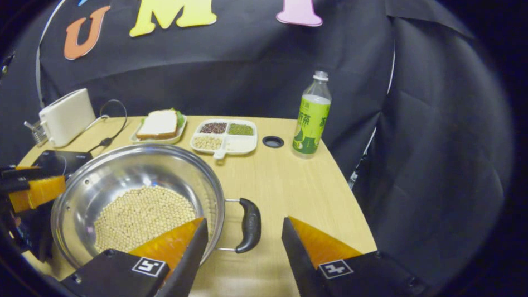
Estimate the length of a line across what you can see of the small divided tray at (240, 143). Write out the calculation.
True span: about 16.6 cm
Opposite edges: (193, 134), (257, 138)
Span in pixels = sqrt((257 - 193)^2 + (138 - 134)^2) = 64 px
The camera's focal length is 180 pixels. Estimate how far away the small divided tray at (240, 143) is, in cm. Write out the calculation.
Depth = focal length * true span / span in pixels = 180 * 16.6 / 64 = 46.7 cm
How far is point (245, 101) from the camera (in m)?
0.68
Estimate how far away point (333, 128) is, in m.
0.71
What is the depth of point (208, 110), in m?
0.70
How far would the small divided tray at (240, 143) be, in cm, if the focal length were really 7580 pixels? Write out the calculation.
Depth = focal length * true span / span in pixels = 7580 * 16.6 / 64 = 1966.1 cm
